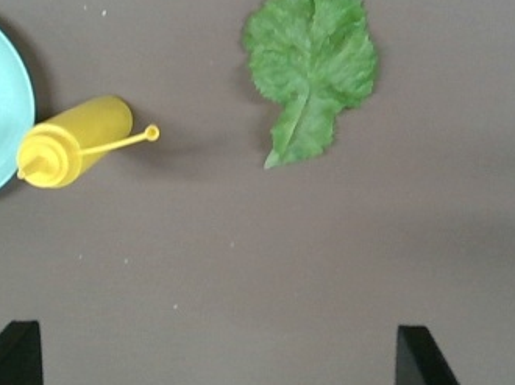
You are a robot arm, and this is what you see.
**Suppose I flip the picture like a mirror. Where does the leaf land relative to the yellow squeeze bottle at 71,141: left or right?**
left

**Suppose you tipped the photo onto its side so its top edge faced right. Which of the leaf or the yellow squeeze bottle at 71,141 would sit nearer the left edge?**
the yellow squeeze bottle

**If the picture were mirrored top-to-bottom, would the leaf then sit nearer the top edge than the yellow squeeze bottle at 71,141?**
no

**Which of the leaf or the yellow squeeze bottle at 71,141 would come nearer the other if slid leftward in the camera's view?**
the leaf

